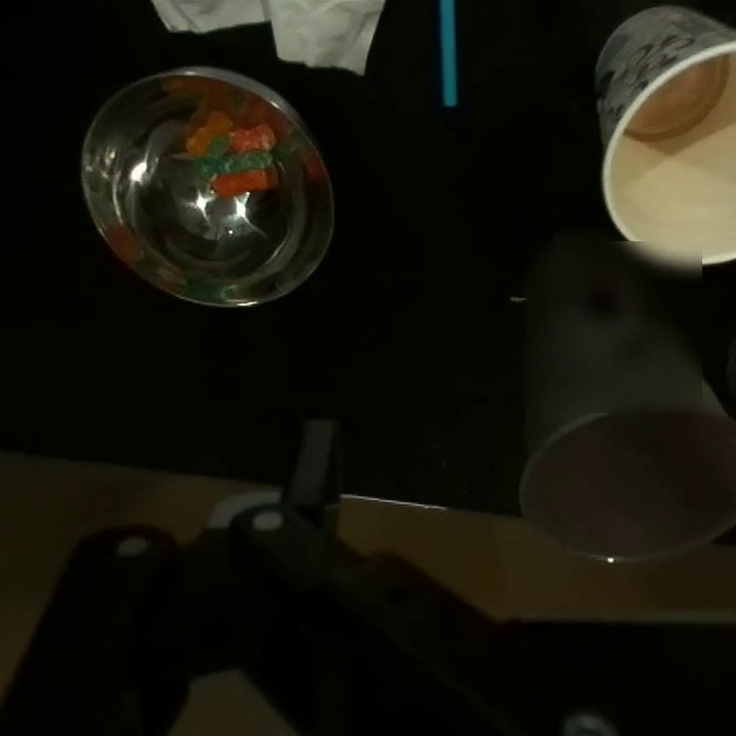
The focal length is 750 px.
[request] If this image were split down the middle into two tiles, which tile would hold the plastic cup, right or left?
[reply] right
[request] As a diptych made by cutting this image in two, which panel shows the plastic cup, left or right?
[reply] right
